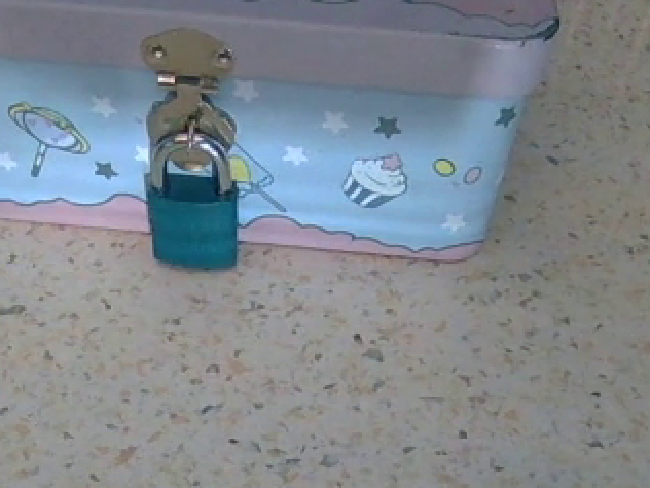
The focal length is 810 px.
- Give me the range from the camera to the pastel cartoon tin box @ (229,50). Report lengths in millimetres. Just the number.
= 196
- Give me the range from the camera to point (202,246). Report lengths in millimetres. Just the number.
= 228
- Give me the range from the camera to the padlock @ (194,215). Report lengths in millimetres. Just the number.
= 221
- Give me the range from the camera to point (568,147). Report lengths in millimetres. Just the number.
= 289
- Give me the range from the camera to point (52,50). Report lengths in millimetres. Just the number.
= 200
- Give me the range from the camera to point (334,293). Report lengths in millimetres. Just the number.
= 233
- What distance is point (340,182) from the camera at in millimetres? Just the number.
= 225
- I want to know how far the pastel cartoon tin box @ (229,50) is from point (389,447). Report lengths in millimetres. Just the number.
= 104
